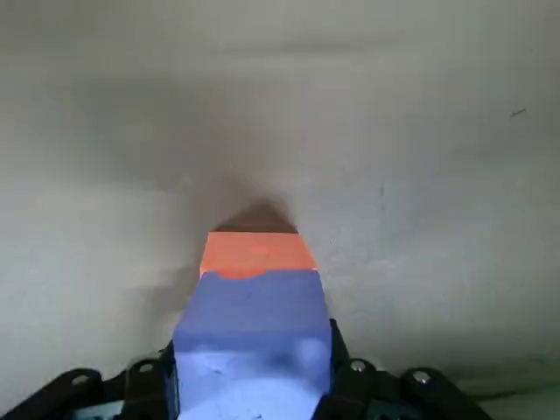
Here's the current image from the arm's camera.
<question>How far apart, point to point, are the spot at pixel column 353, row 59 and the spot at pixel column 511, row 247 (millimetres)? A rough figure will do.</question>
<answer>around 180mm</answer>
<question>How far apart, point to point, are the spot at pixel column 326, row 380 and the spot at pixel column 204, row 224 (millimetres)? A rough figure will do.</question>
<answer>around 140mm</answer>
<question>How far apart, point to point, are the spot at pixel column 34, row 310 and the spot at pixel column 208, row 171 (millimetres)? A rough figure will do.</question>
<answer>around 158mm</answer>
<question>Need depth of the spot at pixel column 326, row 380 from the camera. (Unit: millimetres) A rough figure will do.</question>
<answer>around 117mm</answer>
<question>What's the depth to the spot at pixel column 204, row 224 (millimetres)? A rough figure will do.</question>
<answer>around 229mm</answer>
